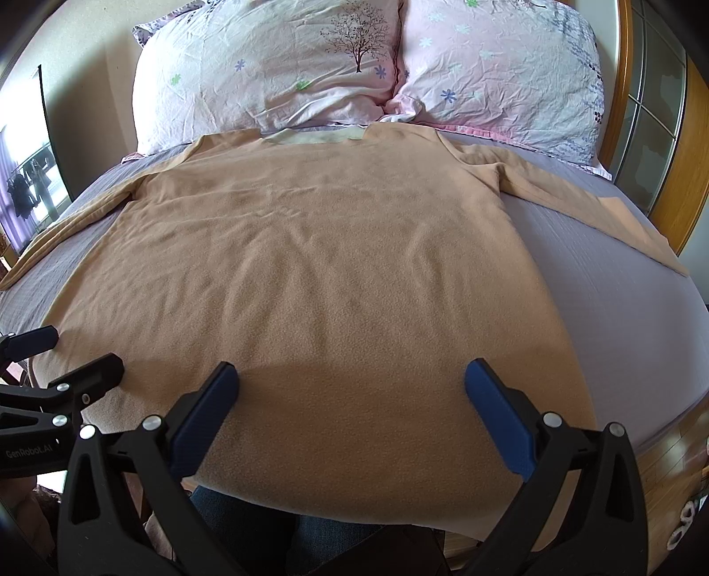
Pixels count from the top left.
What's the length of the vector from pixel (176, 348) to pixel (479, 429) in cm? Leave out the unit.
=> 15.2
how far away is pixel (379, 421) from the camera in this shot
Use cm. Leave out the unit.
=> 10.1
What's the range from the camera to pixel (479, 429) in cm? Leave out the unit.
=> 9.5
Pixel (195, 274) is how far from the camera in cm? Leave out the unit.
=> 15.8
